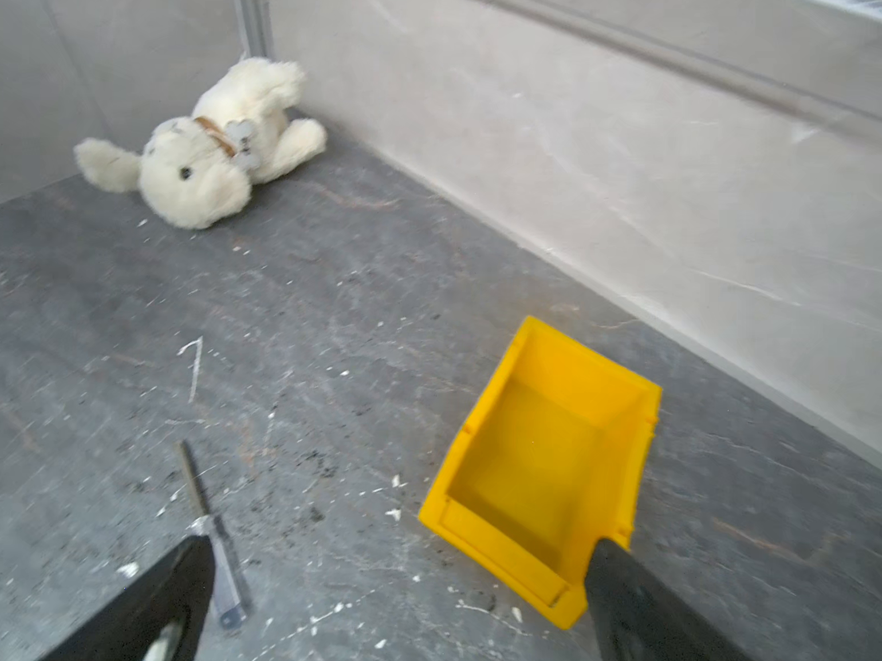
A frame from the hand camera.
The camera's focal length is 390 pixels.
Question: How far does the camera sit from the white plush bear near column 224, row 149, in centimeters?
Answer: 44.2 cm

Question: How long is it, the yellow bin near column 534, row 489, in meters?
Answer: 0.183 m

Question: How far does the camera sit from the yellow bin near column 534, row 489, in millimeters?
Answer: 336 mm

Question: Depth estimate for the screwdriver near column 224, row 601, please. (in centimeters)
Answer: 27.4 cm

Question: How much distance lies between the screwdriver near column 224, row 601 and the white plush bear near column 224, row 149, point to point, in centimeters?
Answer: 42.0 cm

